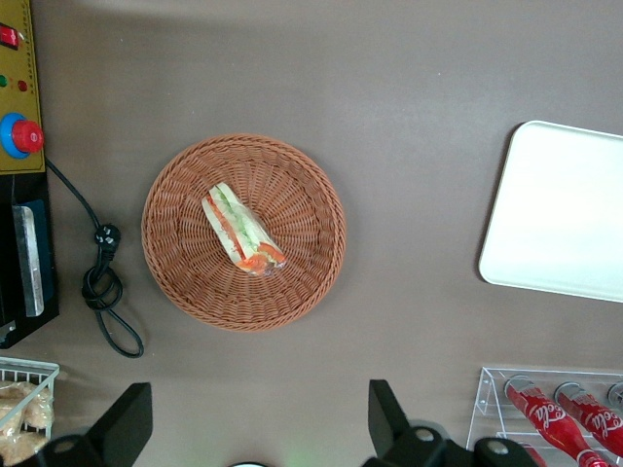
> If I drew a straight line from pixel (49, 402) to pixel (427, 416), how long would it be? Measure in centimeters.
63.0 centimetres.
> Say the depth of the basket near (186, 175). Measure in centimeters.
55.2 centimetres.
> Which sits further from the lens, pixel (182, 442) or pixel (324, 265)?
Pixel (182, 442).
